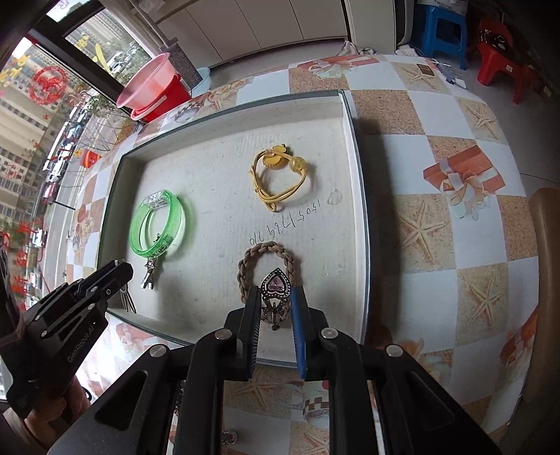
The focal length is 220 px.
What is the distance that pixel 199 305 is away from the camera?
18.1 cm

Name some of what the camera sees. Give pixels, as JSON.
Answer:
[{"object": "heart-shaped purple gem clip", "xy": [277, 285]}, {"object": "bangle", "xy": [158, 224]}, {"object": "braided bracelet", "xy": [268, 263]}, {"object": "yellow bracelet", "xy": [280, 179]}, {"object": "tray", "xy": [357, 217]}]

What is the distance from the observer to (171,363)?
0.203 feet

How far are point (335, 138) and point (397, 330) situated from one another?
0.554ft

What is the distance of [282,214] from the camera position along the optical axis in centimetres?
17.2

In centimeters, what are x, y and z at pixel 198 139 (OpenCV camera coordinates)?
(-8.8, -11.6, 22.0)

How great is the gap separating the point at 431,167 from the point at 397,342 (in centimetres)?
14.8

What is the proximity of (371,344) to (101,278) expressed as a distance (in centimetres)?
23.4

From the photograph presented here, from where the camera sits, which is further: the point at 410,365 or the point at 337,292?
the point at 337,292

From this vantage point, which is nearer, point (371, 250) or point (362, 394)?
point (362, 394)

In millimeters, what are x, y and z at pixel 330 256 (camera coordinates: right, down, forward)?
(42, 13, 155)

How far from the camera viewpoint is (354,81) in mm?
180

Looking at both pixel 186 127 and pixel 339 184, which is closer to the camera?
pixel 339 184

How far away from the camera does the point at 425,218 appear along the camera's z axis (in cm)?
13.9

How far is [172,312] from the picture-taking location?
0.623ft

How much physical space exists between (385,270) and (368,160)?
9.3 cm

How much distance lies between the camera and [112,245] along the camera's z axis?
22.6 cm

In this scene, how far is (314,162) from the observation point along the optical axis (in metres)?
0.174
